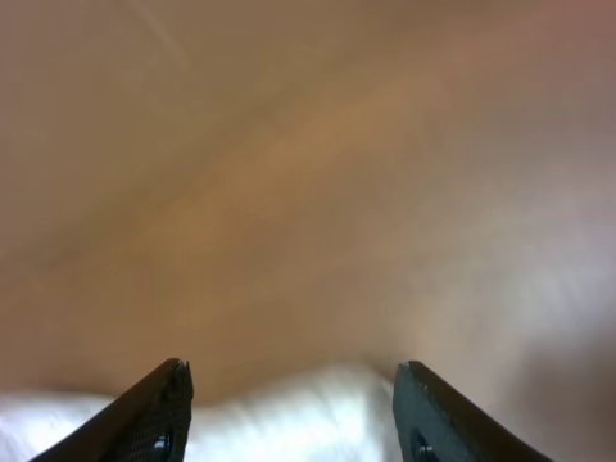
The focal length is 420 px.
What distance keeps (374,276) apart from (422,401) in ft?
0.668

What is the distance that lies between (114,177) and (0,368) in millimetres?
346

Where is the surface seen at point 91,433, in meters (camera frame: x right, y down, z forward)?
(-0.031, 0.029, 0.059)

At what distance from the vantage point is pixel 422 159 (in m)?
0.276

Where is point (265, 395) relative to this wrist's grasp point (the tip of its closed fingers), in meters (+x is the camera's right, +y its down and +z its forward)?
(-0.028, 0.088, 0.212)

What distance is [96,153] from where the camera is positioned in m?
0.370

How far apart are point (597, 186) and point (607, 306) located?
61 mm

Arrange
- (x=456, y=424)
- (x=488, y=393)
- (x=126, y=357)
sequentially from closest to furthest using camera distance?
(x=456, y=424), (x=488, y=393), (x=126, y=357)

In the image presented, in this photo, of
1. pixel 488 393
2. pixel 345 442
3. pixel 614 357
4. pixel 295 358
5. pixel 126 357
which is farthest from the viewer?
pixel 126 357

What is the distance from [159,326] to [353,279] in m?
0.203

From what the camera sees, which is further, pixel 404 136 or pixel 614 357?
pixel 404 136

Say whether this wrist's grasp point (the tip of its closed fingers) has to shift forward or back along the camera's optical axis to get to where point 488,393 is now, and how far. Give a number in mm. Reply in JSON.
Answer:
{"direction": "forward", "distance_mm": 136}

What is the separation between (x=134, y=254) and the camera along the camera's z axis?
0.424m

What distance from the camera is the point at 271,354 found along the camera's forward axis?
1.020ft

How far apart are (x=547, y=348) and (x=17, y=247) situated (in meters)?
0.591

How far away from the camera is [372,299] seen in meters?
0.276

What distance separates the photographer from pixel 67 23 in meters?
0.243

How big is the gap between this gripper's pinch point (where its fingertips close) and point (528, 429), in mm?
183

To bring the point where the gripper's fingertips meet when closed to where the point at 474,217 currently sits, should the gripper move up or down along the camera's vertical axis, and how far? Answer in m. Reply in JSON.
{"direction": "up", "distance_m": 0.042}

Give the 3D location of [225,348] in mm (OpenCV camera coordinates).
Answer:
(-67, 95, 336)

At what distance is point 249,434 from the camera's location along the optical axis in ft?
1.011

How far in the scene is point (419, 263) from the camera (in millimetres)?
265

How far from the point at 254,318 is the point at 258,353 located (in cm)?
2.6

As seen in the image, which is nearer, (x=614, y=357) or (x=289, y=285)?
(x=614, y=357)

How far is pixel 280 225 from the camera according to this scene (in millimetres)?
329

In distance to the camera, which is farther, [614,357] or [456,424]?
[614,357]

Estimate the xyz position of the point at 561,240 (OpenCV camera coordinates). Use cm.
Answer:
(13.5, 0.5, 22.6)
